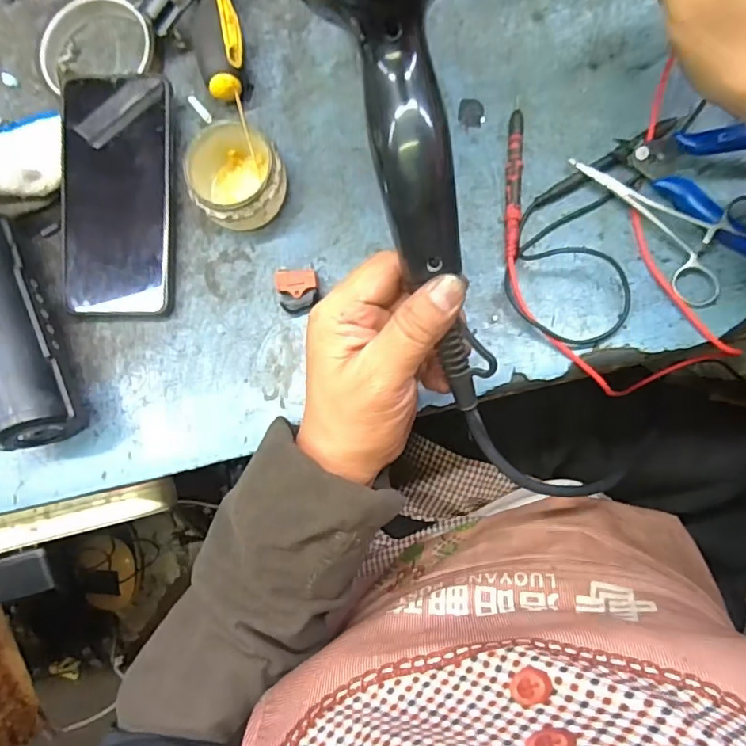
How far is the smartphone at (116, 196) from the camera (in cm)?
36.3
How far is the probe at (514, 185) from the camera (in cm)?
35.0
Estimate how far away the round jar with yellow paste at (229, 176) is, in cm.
35.4
